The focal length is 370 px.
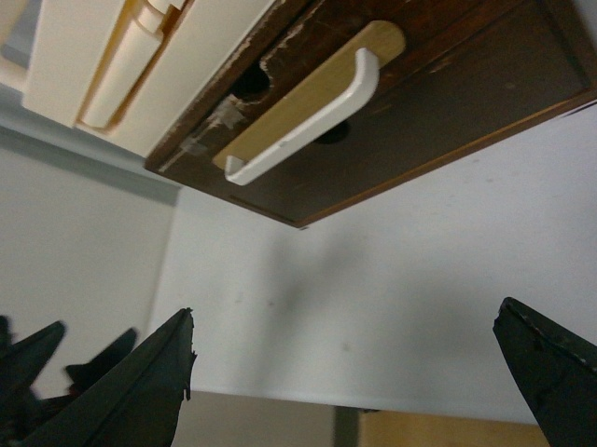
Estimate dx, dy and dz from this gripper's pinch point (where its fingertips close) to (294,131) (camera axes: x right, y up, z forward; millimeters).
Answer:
(-11, 90, 162)

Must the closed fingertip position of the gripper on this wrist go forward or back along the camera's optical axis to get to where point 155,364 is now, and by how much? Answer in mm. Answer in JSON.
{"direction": "back", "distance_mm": 23}

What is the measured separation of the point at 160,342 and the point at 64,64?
0.264m

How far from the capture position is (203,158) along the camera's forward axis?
34.5 cm

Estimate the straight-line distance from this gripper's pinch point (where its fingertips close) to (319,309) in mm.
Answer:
321

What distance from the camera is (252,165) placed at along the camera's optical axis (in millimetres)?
299

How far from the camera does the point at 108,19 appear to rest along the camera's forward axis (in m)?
0.226

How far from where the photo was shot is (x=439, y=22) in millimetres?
209

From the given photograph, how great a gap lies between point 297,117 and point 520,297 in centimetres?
20.6

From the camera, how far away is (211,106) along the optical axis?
28.0 centimetres

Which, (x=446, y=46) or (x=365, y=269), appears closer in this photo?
(x=446, y=46)

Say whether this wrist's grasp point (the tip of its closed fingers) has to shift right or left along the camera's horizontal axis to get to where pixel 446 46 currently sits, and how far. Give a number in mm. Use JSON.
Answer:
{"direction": "right", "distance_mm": 81}

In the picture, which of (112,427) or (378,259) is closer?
(112,427)

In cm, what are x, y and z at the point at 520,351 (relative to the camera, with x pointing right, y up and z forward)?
(5.4, -3.0, 8.9)

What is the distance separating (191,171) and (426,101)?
22.5 centimetres

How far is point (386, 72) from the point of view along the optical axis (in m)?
0.244

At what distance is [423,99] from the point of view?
0.265 metres

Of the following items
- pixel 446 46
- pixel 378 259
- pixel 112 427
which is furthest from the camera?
pixel 378 259

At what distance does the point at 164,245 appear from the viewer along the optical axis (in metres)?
0.886

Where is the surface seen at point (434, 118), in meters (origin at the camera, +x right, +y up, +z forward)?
(0.104, 0.084, 0.285)

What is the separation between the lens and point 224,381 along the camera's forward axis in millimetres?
520

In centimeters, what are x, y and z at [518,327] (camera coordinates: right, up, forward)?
(5.4, -2.4, 9.0)

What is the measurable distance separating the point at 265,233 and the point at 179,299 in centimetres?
28.4

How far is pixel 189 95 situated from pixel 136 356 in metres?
0.241

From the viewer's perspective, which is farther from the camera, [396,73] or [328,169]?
[328,169]

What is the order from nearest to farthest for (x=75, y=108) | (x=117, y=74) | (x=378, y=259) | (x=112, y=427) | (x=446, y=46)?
1. (x=112, y=427)
2. (x=446, y=46)
3. (x=117, y=74)
4. (x=75, y=108)
5. (x=378, y=259)

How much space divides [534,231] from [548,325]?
0.697 ft
